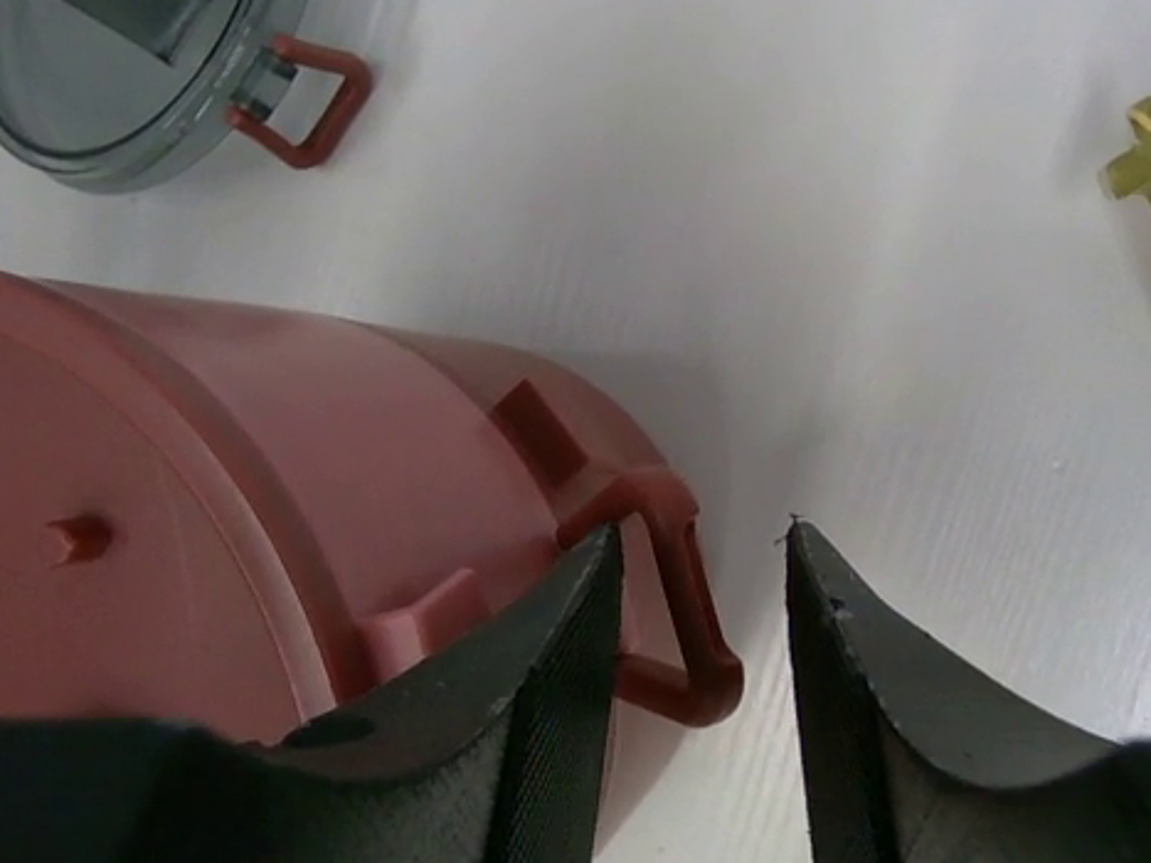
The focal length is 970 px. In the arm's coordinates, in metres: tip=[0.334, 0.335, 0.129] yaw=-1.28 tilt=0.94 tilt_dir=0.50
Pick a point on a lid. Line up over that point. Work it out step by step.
Lid: at (107, 112)
Going straight down, the gripper lands at: (816, 504)
Error right in the picture ≈ -0.201 m
Error up in the picture ≈ 0.110 m
Picture right, in the arm's axes = (cos(yaw), sin(yaw)) = (cos(-1.28), sin(-1.28)) = (0.287, -0.958)
Picture up, in the arm's axes = (-sin(yaw), cos(yaw)) = (0.958, 0.287)
Move = error right · picture right + error up · picture up = -0.201 · (0.287, -0.958) + 0.110 · (0.958, 0.287) = (0.048, 0.224) m
New position = tip + move = (0.334, 0.335) + (0.048, 0.224) = (0.382, 0.559) m
Length of the move = √(0.048² + 0.224²) = 0.229 m
Already lined up (within 0.02 m)? 0.229 ≥ 0.02, so no
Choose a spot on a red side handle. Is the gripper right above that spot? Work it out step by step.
Red side handle: at (292, 50)
Going straight down, the gripper lands at: (816, 504)
Error right in the picture ≈ -0.139 m
Error up in the picture ≈ 0.123 m
Picture right, in the arm's axes = (cos(yaw), sin(yaw)) = (cos(-1.28), sin(-1.28)) = (0.287, -0.958)
Picture up, in the arm's axes = (-sin(yaw), cos(yaw)) = (0.958, 0.287)
Move = error right · picture right + error up · picture up = -0.139 · (0.287, -0.958) + 0.123 · (0.958, 0.287) = (0.078, 0.168) m
New position = tip + move = (0.334, 0.335) + (0.078, 0.168) = (0.412, 0.503) m
Length of the move = √(0.078² + 0.168²) = 0.185 m
Lined up (within 0.02 m)? 0.185 ≥ 0.02, so no
